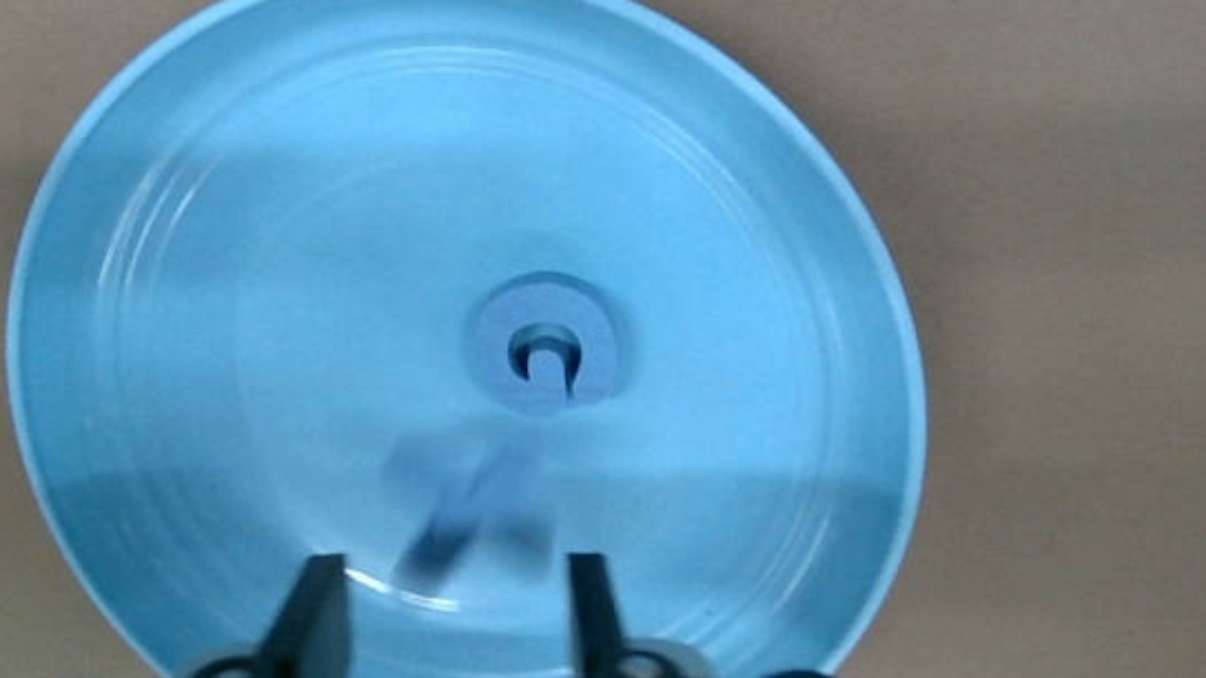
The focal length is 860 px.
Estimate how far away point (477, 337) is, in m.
0.20
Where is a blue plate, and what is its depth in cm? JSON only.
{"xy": [386, 180], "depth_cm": 19.4}
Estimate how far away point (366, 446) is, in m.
0.22
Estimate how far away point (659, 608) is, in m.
0.21
